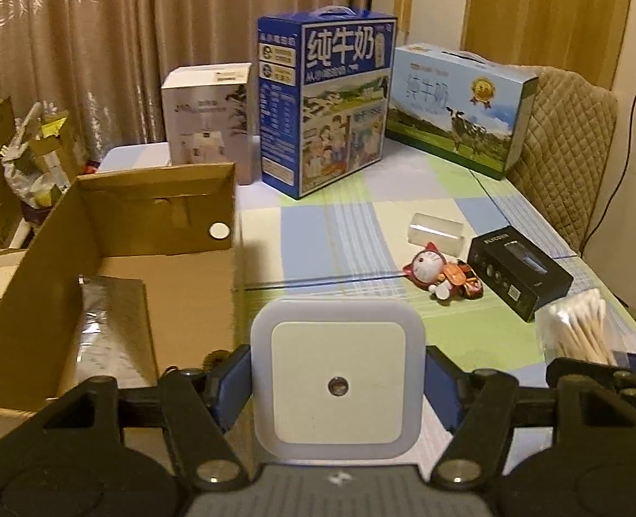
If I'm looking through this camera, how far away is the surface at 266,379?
139 mm
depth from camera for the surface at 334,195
665 mm
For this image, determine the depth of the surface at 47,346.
344 mm
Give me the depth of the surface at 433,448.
327 mm
